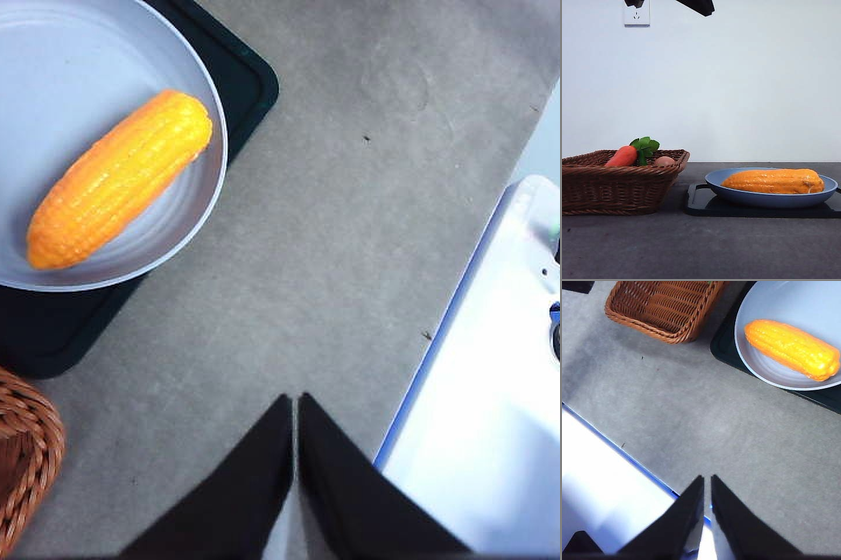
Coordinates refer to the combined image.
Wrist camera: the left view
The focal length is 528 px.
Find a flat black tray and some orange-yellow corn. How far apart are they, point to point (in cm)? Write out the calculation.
Flat black tray: pixel (55, 333), depth ≈ 31.9 cm
Orange-yellow corn: pixel (120, 175), depth ≈ 30.3 cm
Difference in the image plane ≈ 10.2 cm
Depth difference = 31.9 - 30.3 = 1.6 cm
Total distance = √(difference in the image plane² + depth difference²) = √(10.2² + 1.6²) = 10.3 cm
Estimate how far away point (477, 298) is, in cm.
43.8
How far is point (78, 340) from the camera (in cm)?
32.2
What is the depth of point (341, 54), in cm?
43.7
